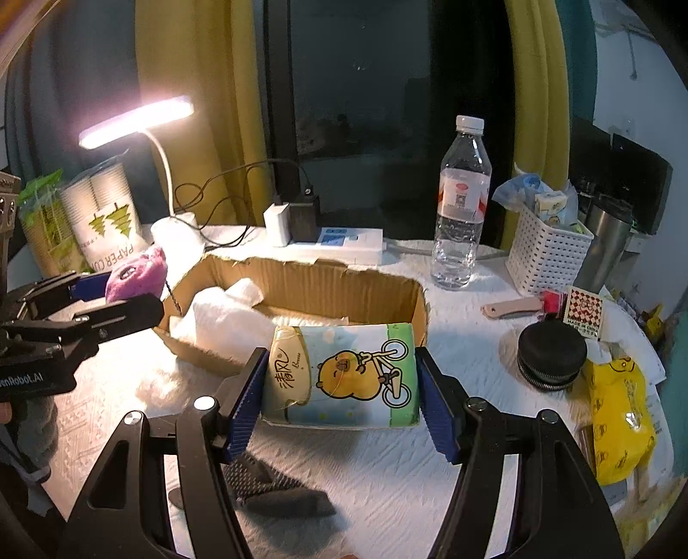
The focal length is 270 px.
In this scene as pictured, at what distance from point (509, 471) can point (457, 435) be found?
180 mm

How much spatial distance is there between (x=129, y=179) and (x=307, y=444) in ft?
2.39

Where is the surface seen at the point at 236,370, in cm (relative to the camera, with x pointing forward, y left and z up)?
(19.9, 8.6, -7.4)

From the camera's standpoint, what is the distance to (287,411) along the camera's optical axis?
0.10 metres

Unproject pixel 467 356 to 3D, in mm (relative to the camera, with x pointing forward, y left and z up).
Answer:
(254, -136, -81)

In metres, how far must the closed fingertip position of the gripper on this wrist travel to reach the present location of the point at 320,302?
0.17

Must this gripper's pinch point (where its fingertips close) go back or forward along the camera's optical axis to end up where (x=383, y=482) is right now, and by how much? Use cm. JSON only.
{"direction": "forward", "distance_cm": 3.4}

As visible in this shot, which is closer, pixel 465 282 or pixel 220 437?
pixel 220 437

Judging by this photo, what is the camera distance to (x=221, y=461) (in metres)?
0.06

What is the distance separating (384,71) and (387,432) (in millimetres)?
847

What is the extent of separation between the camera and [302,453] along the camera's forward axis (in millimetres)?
187

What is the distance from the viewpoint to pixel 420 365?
0.10 meters

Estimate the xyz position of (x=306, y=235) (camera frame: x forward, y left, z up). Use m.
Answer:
(0.396, 0.052, 0.069)

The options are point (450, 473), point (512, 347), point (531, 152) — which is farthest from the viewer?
point (531, 152)

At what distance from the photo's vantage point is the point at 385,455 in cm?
18.2

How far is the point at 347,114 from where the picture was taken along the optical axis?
66.8cm

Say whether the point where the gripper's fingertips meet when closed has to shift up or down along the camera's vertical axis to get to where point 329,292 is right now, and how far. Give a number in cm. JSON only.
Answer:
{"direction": "up", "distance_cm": 2.4}

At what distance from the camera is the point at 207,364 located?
22.5 centimetres

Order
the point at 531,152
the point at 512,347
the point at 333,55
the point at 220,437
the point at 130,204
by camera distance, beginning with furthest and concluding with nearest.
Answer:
1. the point at 531,152
2. the point at 333,55
3. the point at 130,204
4. the point at 512,347
5. the point at 220,437

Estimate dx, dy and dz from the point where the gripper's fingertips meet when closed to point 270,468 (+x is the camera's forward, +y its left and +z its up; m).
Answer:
(0.026, 0.053, -0.102)

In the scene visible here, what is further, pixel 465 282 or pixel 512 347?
pixel 465 282

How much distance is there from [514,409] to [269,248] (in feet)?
1.30

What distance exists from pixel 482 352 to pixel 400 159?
2.271 ft

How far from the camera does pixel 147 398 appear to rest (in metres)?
0.19

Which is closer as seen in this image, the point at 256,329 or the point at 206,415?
the point at 206,415

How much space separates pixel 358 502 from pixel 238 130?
2.155 ft

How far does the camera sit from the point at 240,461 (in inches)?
5.79
